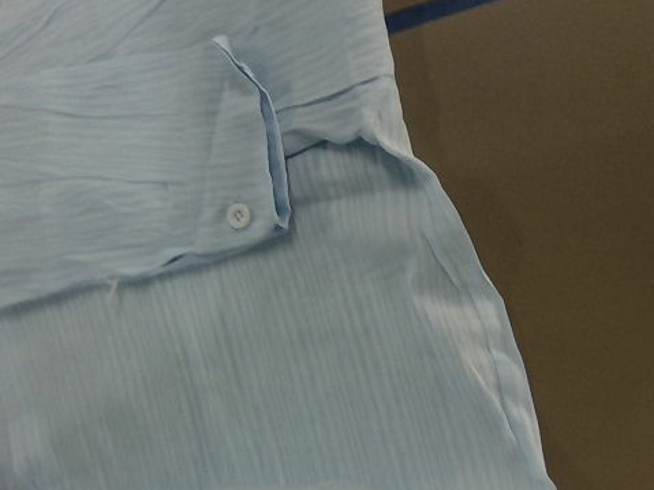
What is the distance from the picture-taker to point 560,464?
0.928 ft

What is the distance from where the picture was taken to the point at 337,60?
0.985ft

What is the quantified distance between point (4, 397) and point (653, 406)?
337 millimetres

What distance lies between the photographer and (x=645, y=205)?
0.272m

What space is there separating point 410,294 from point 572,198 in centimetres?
8.5

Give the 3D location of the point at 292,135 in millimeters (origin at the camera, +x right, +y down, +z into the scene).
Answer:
(-17, -54, 310)

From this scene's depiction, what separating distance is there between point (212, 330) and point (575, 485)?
18.7 cm

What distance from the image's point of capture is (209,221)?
32.3 cm

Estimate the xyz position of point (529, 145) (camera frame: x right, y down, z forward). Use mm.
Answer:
(92, -46, 286)

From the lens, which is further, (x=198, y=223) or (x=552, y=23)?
(x=198, y=223)

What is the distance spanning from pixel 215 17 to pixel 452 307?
0.190 m

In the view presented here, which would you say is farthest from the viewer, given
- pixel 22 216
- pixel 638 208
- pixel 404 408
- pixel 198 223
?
pixel 22 216

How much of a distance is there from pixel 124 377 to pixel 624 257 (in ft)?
0.841

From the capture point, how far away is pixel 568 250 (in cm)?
28.2

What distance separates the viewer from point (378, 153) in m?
0.297

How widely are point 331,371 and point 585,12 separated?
0.669ft

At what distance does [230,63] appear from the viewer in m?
0.322

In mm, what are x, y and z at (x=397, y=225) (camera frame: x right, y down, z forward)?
(33, -9, 296)

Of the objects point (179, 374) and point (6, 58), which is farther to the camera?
point (6, 58)

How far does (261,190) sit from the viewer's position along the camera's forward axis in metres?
0.315

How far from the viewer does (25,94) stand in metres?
0.358

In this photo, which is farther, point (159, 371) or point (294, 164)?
point (159, 371)

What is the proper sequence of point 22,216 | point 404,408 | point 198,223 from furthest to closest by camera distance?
point 22,216, point 198,223, point 404,408
